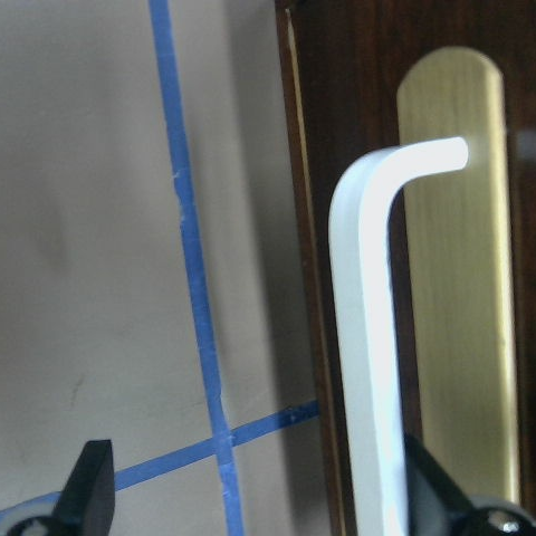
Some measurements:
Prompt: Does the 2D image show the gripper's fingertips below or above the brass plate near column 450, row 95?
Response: below

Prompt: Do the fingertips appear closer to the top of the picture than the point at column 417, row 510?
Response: yes

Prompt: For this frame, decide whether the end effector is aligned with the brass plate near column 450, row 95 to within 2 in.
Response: no

